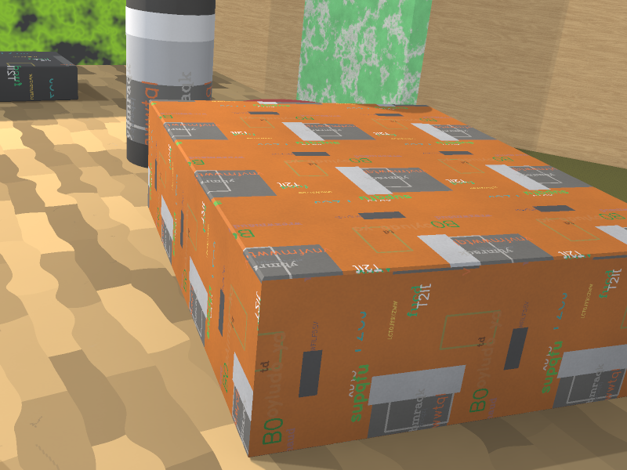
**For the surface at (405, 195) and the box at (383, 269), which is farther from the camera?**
the surface at (405, 195)

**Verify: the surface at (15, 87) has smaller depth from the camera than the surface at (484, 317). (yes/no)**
no

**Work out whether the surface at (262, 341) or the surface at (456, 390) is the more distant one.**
the surface at (456, 390)

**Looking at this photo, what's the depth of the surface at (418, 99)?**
337.6 centimeters

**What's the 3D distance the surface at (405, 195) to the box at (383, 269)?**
6.7 centimeters

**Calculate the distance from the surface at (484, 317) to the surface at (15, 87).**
47.2 centimeters

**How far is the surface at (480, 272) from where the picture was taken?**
21.1 centimeters

